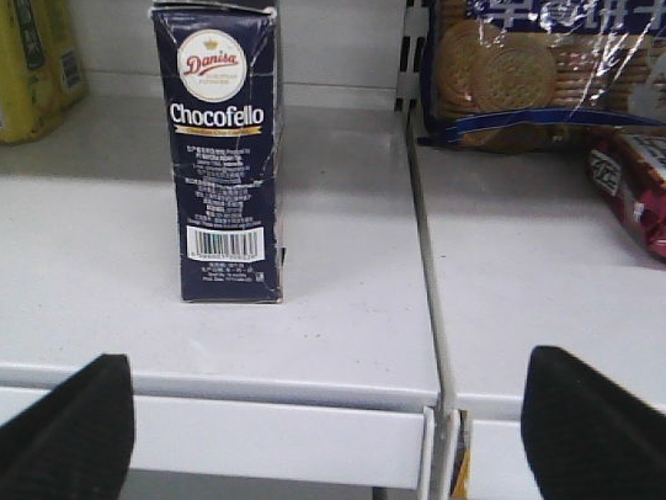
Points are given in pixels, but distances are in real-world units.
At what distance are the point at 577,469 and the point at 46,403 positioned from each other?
84mm

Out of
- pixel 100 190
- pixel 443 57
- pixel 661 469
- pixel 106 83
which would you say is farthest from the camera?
pixel 106 83

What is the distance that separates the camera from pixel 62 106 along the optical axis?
0.471 metres

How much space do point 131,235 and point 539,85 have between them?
26.9 cm

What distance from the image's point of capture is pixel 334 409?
22.1 centimetres

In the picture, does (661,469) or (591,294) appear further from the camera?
(591,294)

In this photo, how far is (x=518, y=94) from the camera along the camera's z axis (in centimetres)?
39.8

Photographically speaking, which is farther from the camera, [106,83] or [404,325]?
[106,83]

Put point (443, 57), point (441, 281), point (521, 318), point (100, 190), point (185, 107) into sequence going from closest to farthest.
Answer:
point (185, 107) → point (521, 318) → point (441, 281) → point (100, 190) → point (443, 57)

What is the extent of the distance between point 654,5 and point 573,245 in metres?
0.177

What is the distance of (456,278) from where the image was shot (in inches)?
11.16

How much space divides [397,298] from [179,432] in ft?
0.358

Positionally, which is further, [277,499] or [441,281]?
[277,499]

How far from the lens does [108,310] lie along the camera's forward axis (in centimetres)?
25.9

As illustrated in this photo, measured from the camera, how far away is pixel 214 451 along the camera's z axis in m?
0.226

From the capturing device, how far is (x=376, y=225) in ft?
1.101

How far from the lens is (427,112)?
0.432 meters

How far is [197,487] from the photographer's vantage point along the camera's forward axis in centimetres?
54.1

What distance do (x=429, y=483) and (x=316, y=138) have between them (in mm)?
290

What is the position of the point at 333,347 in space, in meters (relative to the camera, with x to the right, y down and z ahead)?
(0.000, 0.039, 0.244)

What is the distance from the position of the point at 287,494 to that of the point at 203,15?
443 mm

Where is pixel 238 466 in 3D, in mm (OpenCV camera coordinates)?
(-35, 80, 227)

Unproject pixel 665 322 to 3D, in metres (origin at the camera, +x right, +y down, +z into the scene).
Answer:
(0.138, 0.030, 0.257)
